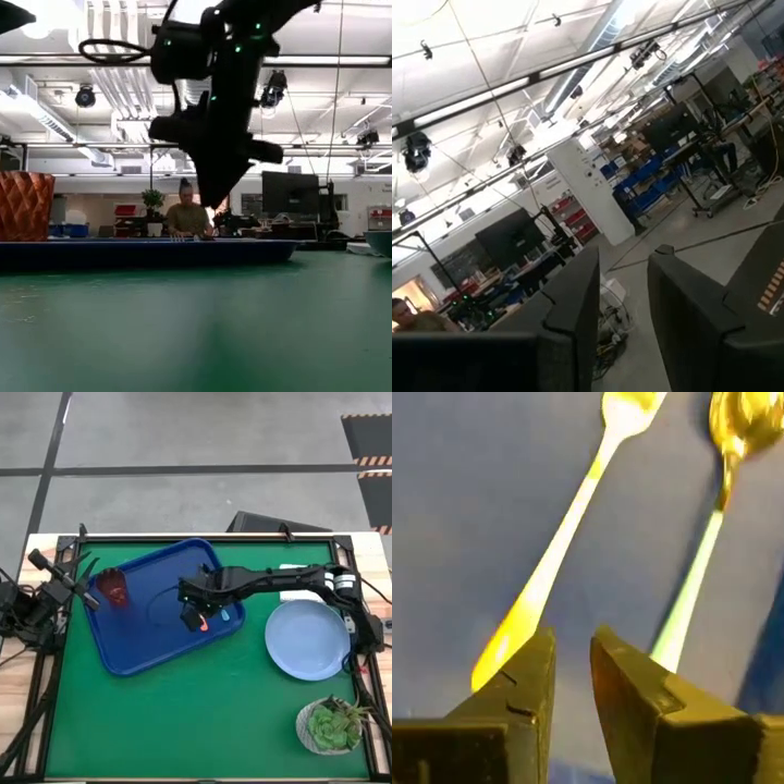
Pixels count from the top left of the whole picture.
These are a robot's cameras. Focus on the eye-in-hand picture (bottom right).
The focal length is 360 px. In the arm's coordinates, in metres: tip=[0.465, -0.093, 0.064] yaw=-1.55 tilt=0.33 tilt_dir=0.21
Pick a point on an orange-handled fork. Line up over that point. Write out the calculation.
Orange-handled fork: at (559, 534)
Where the gripper would land: (576, 621)
Offset right in the image ≈ -0.008 m
Offset up in the image ≈ 0.041 m
Image right, in the arm's axes = (cos(yaw), sin(yaw)) = (cos(-1.55), sin(-1.55)) = (0.021, -1.000)
Image up, in the arm's axes = (-sin(yaw), cos(yaw)) = (1.000, 0.021)
Move = offset right * image right + offset up * image up = -0.008 * (0.021, -1.000) + 0.041 * (1.000, 0.021) = (0.041, 0.009) m
New position = tip + move = (0.465, -0.093) + (0.041, 0.009) = (0.506, -0.084) m
Distance to move = sqrt(0.041^2 + 0.009^2) = 0.042 m
Lined up before moving (within 0.02 m)? 0.042 >= 0.02, so no
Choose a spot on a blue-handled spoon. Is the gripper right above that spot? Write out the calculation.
Blue-handled spoon: at (711, 534)
Where the gripper would land: (576, 621)
Offset right in the image ≈ 0.064 m
Offset up in the image ≈ 0.042 m
Image right, in the arm's axes = (cos(yaw), sin(yaw)) = (cos(-1.55), sin(-1.55)) = (0.021, -1.000)
Image up, in the arm's axes = (-sin(yaw), cos(yaw)) = (1.000, 0.021)
Move = offset right * image right + offset up * image up = 0.064 * (0.021, -1.000) + 0.042 * (1.000, 0.021) = (0.043, -0.063) m
New position = tip + move = (0.465, -0.093) + (0.043, -0.063) = (0.508, -0.156) m
Distance to move = sqrt(0.043^2 + (-0.063)^2) = 0.076 m
Lined up (within 0.02 m)? 0.076 >= 0.02, so no
